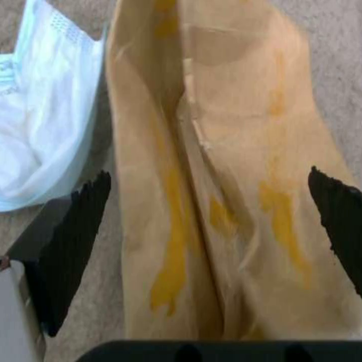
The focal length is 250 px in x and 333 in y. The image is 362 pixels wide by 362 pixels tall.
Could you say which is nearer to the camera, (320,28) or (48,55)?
(48,55)

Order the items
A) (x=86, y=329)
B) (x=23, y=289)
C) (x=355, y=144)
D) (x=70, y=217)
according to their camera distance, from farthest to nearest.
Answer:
(x=355, y=144) → (x=86, y=329) → (x=70, y=217) → (x=23, y=289)

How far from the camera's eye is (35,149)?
0.159 m

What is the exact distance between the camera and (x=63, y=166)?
0.152m

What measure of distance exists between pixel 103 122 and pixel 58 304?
0.127 metres

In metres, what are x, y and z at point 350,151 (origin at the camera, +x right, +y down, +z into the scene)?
(0.138, -0.018, 0.192)

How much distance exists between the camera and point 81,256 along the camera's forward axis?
0.099 m

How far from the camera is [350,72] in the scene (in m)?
0.213

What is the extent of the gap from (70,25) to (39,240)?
137mm

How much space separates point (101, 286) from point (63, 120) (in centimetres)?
8.1

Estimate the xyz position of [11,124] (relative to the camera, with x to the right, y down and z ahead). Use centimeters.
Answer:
(-11.2, -2.8, 16.6)

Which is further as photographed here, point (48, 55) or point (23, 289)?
point (48, 55)

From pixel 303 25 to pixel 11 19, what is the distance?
0.248 meters

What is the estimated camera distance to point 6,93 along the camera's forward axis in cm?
17.4

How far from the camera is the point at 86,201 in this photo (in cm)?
10.4

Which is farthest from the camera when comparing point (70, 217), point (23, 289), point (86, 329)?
point (86, 329)

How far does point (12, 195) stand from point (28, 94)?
2.14 inches

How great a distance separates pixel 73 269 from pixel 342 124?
214 millimetres

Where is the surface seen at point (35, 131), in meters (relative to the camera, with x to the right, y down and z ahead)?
(-0.093, -0.024, 0.161)

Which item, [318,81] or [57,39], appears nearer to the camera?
[57,39]

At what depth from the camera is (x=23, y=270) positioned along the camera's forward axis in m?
0.072

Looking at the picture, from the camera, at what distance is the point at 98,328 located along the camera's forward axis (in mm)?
146

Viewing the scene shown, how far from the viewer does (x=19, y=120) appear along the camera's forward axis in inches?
6.57
